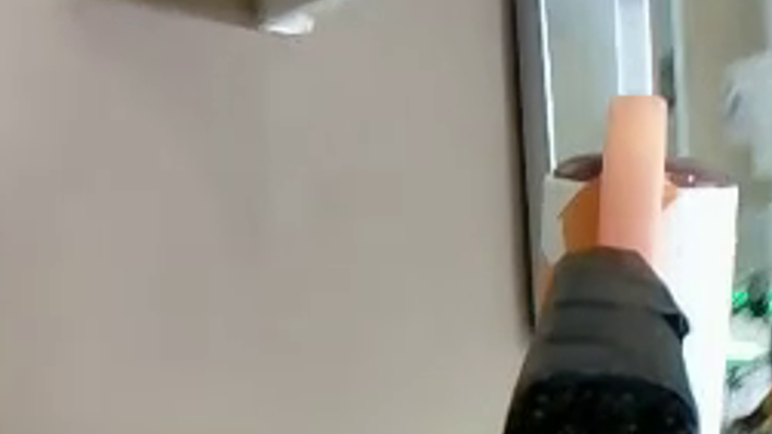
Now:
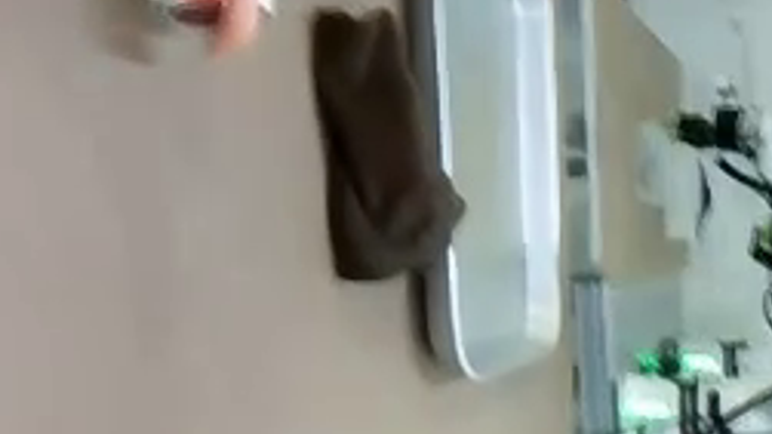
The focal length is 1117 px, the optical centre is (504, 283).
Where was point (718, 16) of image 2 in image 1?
out of view
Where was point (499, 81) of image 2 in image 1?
[598, 58]
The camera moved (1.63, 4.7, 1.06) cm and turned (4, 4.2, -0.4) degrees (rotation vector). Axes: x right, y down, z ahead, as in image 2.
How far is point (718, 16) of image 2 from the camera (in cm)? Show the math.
Same point in image 1: out of view, so can't triangulate
Estimated depth ≈ 398.4 cm
